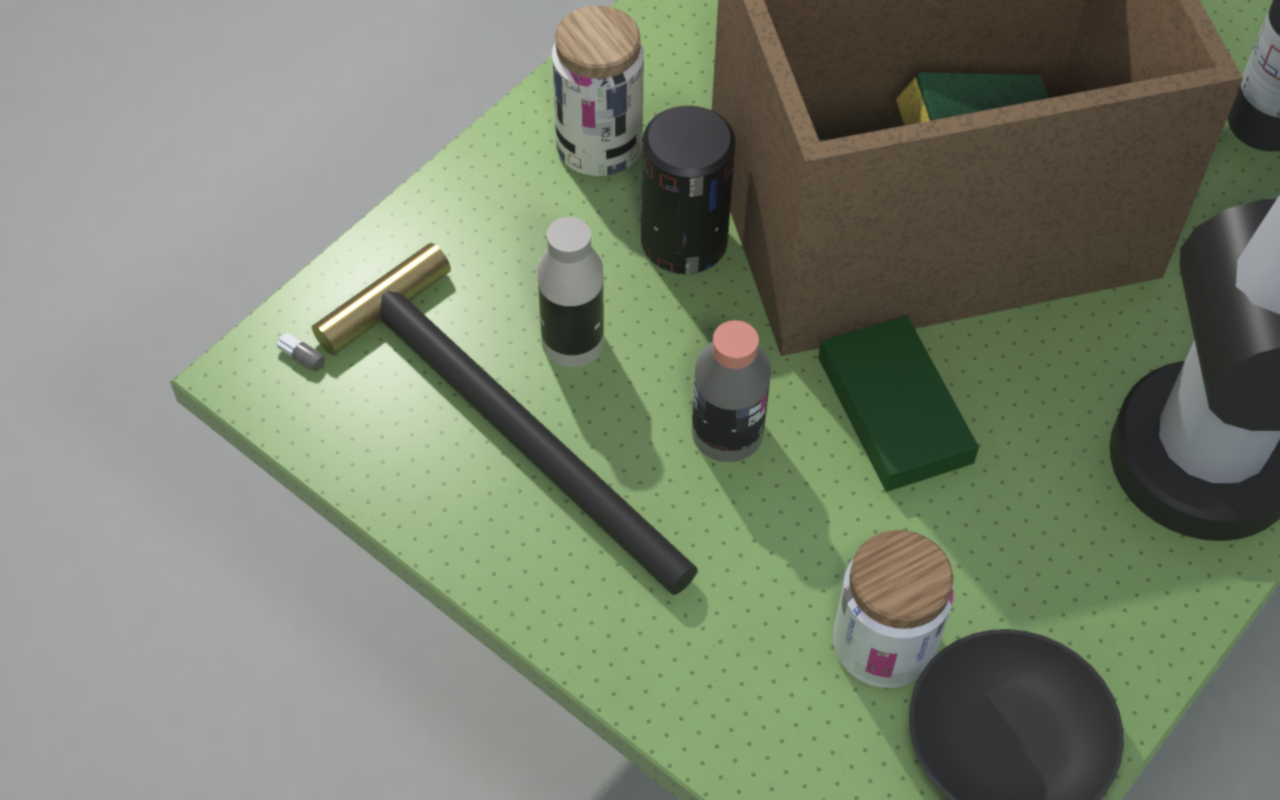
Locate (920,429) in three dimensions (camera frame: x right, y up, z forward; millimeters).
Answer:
(196, -21, 1335)

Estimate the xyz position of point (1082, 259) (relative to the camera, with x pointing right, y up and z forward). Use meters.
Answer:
(0.322, 0.102, 1.389)

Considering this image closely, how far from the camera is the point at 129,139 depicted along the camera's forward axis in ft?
7.567

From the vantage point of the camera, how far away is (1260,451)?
4.174ft

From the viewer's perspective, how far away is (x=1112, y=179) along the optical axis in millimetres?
1314

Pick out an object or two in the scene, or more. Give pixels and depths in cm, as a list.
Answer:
- box (897, 403): 134.7 cm
- plug (301, 352): 137.8 cm

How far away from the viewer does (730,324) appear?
1.271 metres

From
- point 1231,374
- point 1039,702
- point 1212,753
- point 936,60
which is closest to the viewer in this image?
point 1231,374

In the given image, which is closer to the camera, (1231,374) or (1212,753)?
(1231,374)

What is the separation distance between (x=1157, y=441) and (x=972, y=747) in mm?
258

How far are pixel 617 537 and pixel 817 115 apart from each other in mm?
393

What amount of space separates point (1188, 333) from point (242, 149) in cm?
127.8

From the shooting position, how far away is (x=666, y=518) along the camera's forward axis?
1322 millimetres

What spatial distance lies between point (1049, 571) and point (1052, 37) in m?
0.431

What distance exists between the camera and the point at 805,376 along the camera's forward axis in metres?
1.387

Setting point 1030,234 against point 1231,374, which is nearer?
point 1231,374

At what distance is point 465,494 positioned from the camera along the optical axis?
133.1cm

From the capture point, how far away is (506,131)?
4.958 feet
